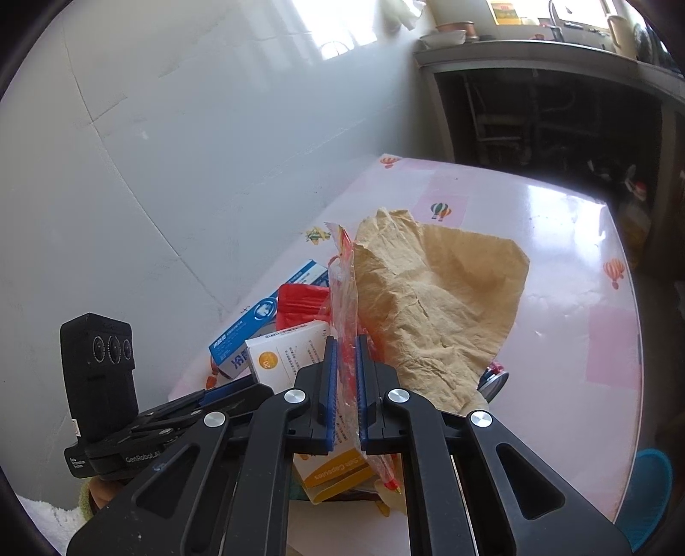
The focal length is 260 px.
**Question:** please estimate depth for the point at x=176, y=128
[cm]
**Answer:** 31.3 centimeters

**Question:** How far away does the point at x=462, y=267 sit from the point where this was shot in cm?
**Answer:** 18.8 centimeters

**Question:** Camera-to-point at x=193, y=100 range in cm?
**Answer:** 31.5 centimeters

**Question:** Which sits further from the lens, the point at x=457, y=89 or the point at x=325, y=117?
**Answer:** the point at x=457, y=89

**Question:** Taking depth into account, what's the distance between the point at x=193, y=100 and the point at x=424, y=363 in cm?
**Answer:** 50.7 centimeters

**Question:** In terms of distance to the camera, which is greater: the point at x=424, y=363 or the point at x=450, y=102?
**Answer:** the point at x=450, y=102

